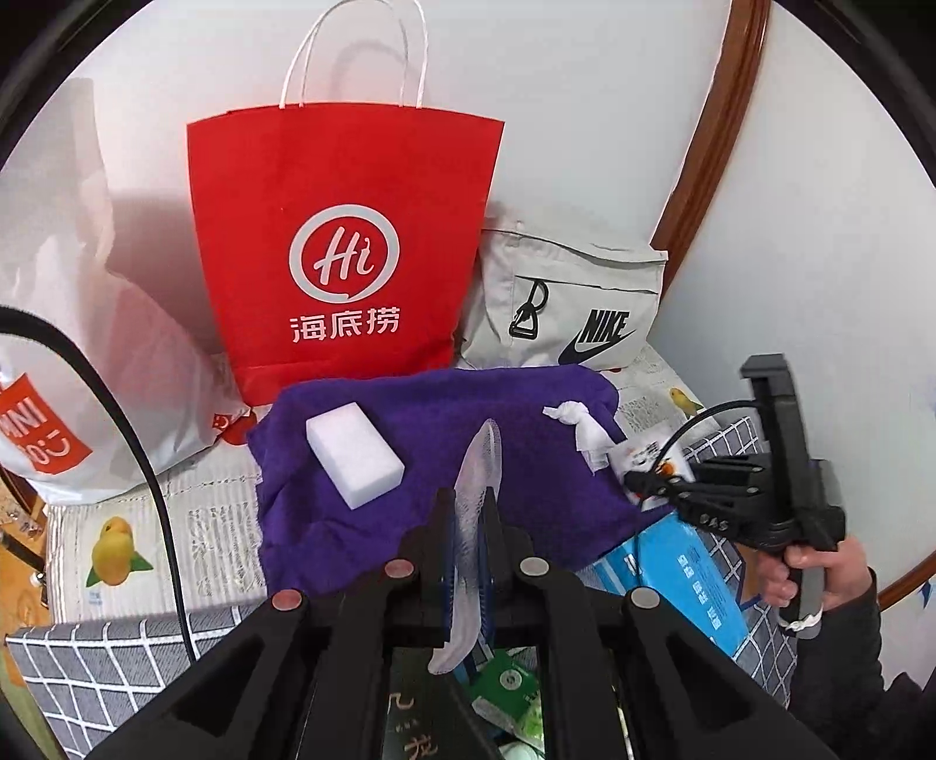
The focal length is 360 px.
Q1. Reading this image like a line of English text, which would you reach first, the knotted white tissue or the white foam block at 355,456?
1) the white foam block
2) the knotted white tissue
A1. 1

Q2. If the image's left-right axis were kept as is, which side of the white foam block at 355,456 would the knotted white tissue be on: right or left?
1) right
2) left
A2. 1

